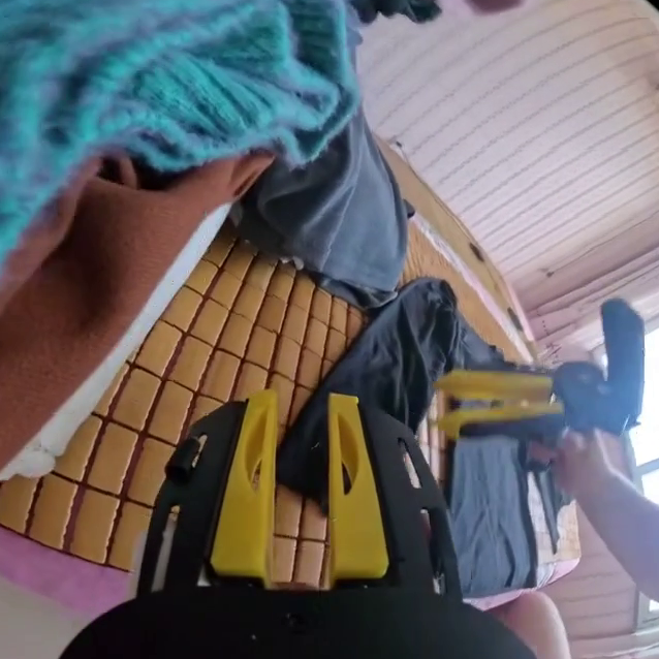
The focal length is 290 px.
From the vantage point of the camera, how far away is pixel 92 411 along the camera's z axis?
151 millimetres

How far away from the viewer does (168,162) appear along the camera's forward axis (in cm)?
8.7

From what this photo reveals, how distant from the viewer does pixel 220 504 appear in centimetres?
6.3

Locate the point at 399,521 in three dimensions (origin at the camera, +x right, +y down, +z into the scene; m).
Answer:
(0.019, 0.049, 0.063)

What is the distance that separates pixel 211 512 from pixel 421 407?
349mm

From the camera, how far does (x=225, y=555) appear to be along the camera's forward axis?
51mm

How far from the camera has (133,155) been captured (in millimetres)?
75

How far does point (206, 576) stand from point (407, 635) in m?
0.05

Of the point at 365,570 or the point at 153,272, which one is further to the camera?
the point at 153,272

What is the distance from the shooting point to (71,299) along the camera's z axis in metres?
0.06

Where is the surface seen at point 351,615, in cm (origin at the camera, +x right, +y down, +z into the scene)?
(0.5, 5.2, 3.7)

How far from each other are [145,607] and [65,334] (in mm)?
69

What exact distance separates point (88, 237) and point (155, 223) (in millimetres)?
21

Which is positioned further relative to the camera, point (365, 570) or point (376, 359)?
point (376, 359)

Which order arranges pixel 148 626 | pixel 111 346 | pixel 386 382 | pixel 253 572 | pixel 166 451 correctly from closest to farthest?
1. pixel 148 626
2. pixel 253 572
3. pixel 111 346
4. pixel 166 451
5. pixel 386 382

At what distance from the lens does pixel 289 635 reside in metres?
0.03

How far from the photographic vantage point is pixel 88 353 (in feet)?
0.20

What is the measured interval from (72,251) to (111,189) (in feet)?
0.07

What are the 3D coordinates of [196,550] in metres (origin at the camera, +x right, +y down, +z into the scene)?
(-0.031, 0.050, 0.050)

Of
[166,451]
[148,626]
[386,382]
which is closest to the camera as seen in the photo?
[148,626]

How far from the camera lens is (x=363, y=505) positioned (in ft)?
0.22

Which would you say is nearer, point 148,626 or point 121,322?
point 148,626

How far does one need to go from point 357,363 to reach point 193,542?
298mm
